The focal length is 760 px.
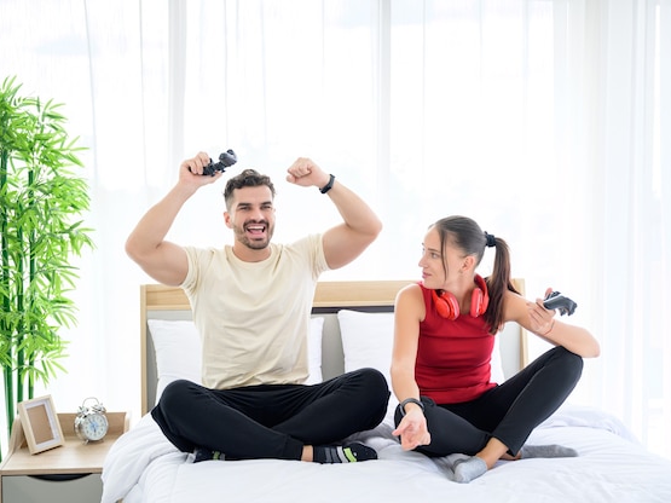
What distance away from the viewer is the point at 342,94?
11.8 feet

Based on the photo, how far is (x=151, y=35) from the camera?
3426 millimetres

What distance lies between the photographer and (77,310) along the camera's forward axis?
10.4ft

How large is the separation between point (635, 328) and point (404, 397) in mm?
1982

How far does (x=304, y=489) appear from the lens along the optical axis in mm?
1880

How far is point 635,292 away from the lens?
148 inches

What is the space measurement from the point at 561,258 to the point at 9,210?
2.54 metres

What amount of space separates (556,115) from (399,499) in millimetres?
2456

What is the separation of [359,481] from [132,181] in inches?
78.5

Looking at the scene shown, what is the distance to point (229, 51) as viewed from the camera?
11.4 feet

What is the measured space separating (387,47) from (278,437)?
6.98ft

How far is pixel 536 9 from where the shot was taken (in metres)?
3.71

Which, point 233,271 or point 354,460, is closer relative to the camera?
point 354,460

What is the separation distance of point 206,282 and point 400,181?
1.38 metres

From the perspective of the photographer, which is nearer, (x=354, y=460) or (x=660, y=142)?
(x=354, y=460)

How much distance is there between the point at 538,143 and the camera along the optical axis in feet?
12.3

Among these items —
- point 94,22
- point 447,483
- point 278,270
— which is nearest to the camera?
point 447,483

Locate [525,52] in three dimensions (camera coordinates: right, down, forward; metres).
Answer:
(0.92, -0.97, 3.70)

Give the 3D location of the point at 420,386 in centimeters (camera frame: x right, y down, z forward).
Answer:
(28, 45, 251)

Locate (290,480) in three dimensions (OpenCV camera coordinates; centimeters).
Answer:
(-12, 59, 194)

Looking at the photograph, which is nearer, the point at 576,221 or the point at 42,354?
the point at 42,354

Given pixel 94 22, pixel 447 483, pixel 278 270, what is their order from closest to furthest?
1. pixel 447 483
2. pixel 278 270
3. pixel 94 22

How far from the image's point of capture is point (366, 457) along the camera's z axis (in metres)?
2.20
